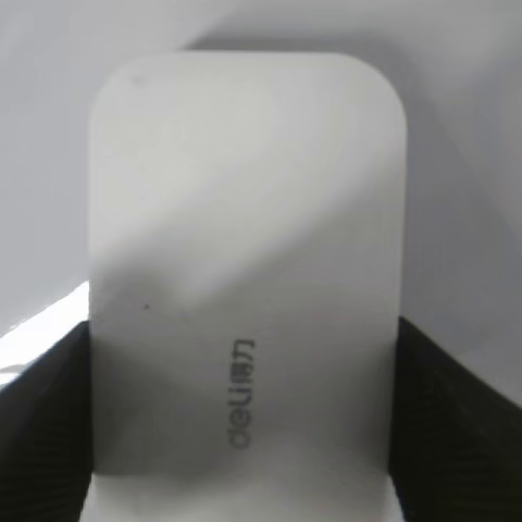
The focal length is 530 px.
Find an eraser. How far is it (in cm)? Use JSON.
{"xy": [245, 272], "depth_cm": 10.2}
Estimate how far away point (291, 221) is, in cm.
10.2
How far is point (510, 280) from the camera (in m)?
0.147
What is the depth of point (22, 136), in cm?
15.1
